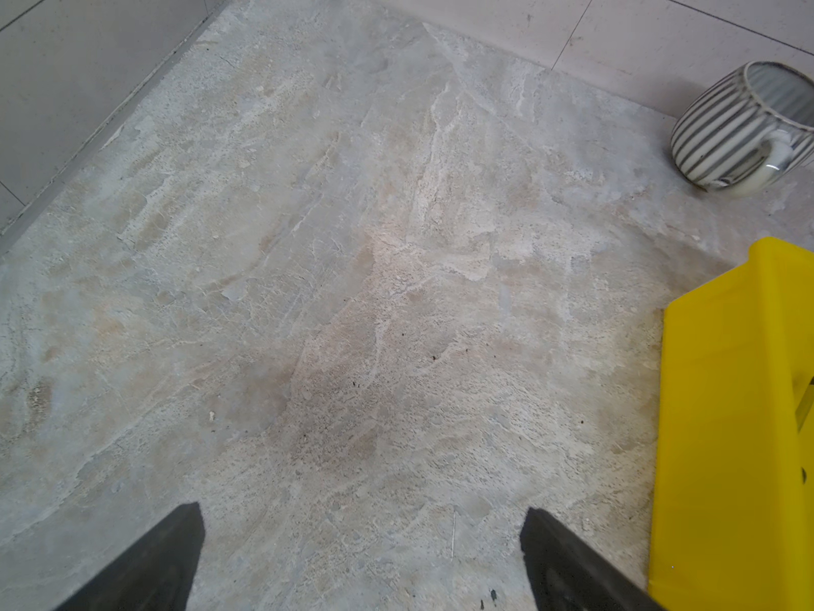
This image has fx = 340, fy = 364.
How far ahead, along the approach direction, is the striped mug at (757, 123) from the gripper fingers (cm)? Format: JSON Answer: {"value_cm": 23.8}
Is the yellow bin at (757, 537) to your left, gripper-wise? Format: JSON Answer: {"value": false}
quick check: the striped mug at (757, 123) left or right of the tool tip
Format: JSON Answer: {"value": "right"}
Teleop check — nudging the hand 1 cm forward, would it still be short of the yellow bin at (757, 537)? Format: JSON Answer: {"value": true}
